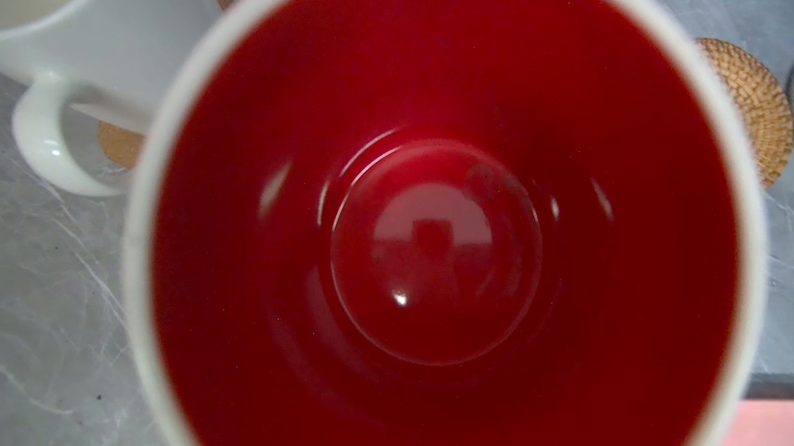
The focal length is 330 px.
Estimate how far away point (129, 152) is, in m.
0.20
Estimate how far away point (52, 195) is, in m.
0.20
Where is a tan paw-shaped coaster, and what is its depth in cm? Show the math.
Position in the image: (755, 90)
Endpoints: (729, 43), (785, 165)
Apparent size = sqrt((785 - 729)^2 + (165 - 43)^2) = 134 px
Real size ≈ 8.7 cm
Depth = focal length * real size / apparent size = 330 * 8.7 / 134 = 21.4 cm
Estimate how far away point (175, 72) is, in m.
0.13
